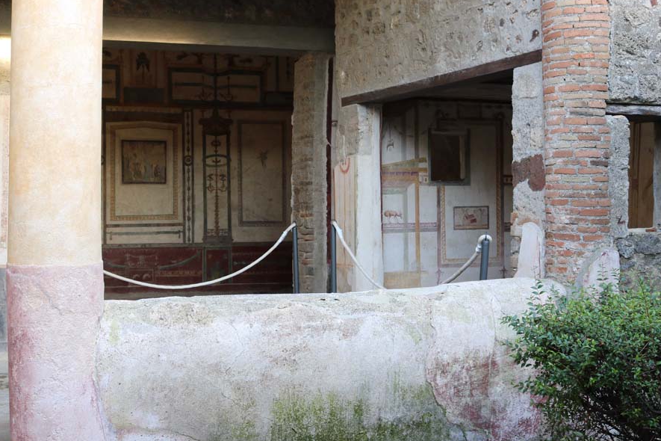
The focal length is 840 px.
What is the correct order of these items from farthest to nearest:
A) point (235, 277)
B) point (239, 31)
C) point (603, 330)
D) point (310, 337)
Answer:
1. point (235, 277)
2. point (239, 31)
3. point (310, 337)
4. point (603, 330)

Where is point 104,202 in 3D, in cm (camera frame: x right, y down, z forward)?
(-303, -25, 1126)

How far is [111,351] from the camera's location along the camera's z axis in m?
3.67

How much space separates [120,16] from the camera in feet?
25.7

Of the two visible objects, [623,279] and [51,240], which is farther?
[623,279]

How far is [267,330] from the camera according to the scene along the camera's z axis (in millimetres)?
3874

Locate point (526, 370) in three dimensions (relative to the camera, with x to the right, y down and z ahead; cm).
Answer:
(101, 78, 434)

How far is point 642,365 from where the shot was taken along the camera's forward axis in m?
3.16

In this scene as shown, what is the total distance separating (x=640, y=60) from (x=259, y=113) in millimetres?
7093

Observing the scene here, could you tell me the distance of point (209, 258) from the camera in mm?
11563

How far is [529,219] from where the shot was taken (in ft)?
18.3

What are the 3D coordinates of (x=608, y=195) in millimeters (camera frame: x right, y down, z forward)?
(1759, -158, 5293)

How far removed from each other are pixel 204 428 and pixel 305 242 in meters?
5.10

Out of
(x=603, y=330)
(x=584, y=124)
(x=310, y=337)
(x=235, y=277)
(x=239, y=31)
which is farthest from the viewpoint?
(x=235, y=277)

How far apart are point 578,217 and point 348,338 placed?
2.03m

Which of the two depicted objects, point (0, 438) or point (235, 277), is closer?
point (0, 438)

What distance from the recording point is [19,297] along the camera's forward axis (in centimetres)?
358

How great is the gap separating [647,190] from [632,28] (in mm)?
3627

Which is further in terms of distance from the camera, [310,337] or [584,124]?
[584,124]

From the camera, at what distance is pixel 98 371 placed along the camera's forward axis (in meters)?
3.65

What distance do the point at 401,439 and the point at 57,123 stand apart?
7.14ft

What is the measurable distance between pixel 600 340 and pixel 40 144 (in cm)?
244

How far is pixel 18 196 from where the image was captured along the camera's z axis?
3619 millimetres
